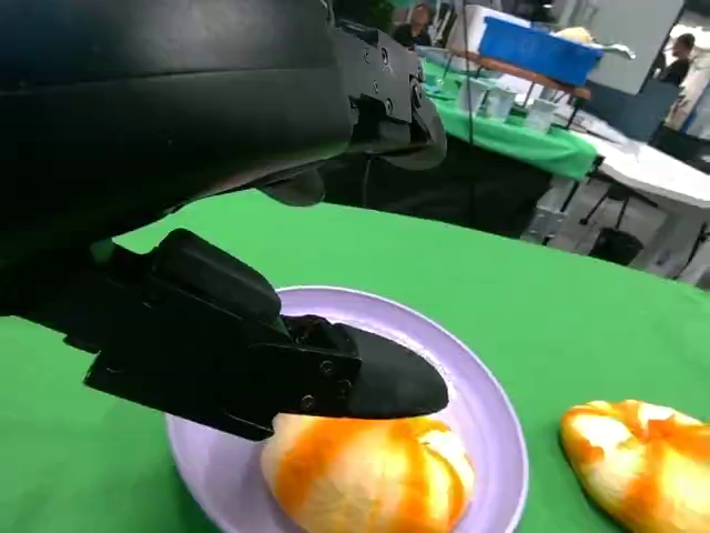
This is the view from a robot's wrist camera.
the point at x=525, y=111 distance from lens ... 38 inches.
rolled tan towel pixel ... Not in the image.
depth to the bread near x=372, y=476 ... 7 inches.
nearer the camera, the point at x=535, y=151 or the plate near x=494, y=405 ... The plate near x=494, y=405.
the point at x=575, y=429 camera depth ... 11 inches.
